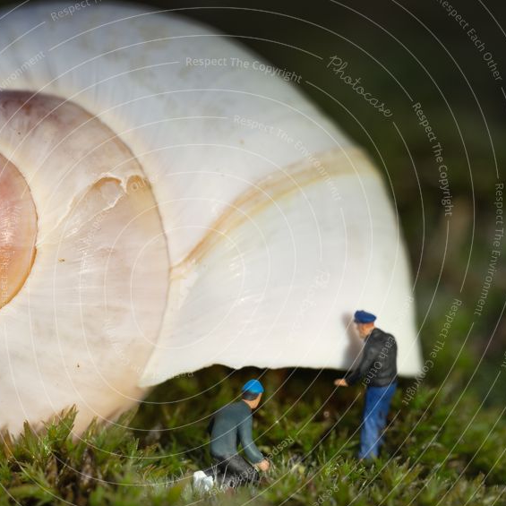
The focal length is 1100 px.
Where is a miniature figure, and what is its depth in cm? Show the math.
Pixel: (373, 381)
Opposite edges: (373, 314), (373, 458)
Span in pixels = 458 - 314 = 144 px
Actual span: about 1.8 cm
Distance = focal length * actual span / span in pixels = 1100 * 1.8 / 144 = 13.8 cm
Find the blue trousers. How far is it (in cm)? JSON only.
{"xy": [374, 419], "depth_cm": 13.6}
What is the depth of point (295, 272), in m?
0.132
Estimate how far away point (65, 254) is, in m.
0.126
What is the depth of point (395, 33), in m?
0.173
